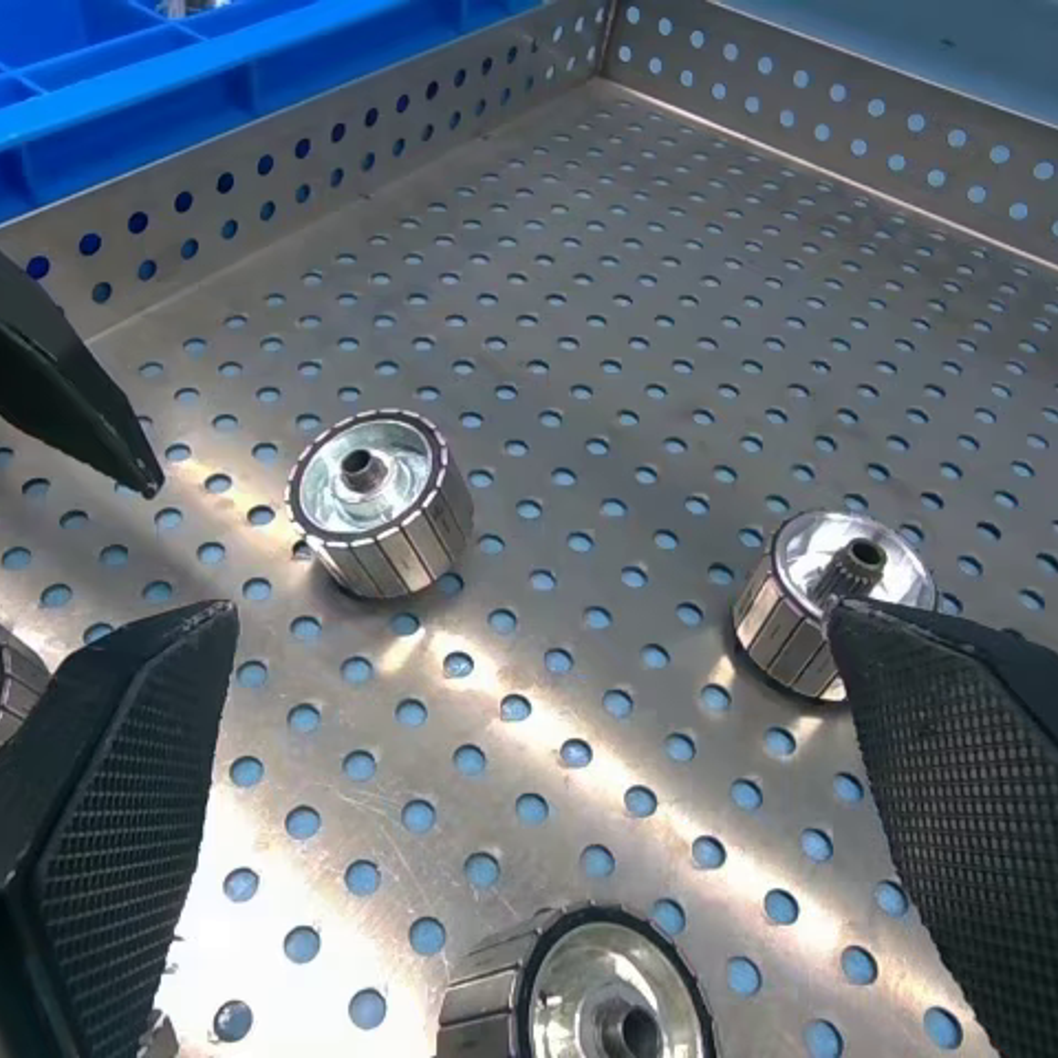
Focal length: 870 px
Question: To bring the blue tray located at 95,93 to the metal roller, should the robot move it toward the left or the right side of the image?
Answer: Right

Question: Can you tell me if the metal roller is narrow enough for a gripper that opens to 0.02 meters?
Answer: No

Question: Relative to the photo, should the blue tray located at 95,93 be pushed down or up so it arrives at the metal roller?
Answer: Down

